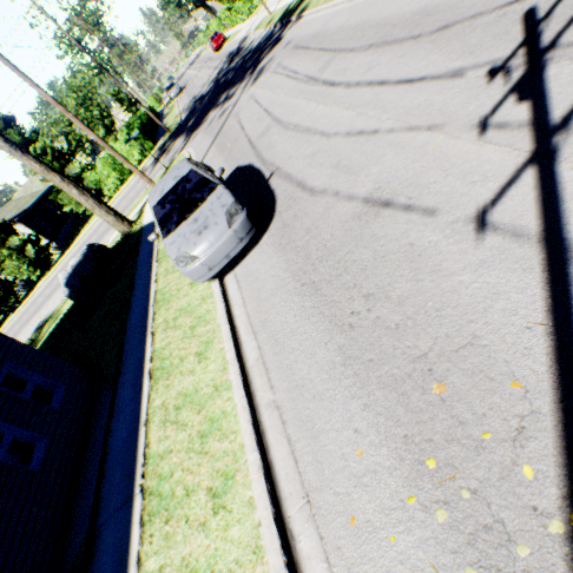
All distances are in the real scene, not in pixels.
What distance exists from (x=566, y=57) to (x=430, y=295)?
3.52 meters

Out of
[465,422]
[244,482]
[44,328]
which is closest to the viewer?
[465,422]

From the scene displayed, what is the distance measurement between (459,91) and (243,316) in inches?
193

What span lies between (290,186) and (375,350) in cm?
529

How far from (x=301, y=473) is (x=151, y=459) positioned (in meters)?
2.97

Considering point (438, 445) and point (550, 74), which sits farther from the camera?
point (550, 74)

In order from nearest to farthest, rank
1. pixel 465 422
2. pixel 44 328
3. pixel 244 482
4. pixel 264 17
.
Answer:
pixel 465 422 < pixel 244 482 < pixel 44 328 < pixel 264 17

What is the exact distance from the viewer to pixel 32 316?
26968 mm

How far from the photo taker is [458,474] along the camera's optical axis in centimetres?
267

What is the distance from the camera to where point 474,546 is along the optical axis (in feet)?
7.64

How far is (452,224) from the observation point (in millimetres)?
4300

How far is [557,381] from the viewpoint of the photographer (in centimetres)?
259

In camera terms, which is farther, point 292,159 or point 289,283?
point 292,159

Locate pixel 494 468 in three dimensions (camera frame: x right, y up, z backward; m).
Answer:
(1.51, -1.32, -2.53)

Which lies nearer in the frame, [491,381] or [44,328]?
[491,381]

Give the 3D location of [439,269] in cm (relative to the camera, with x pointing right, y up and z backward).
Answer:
(167, 17, -403)

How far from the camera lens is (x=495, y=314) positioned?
3250 millimetres

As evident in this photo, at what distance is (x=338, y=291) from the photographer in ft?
16.5

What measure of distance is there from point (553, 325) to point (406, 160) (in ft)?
12.1

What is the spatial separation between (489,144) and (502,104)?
2.45 ft

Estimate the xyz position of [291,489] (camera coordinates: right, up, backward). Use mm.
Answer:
(62, -2072, -3652)

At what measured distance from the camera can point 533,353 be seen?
2824 mm

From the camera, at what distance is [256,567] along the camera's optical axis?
3.26 metres
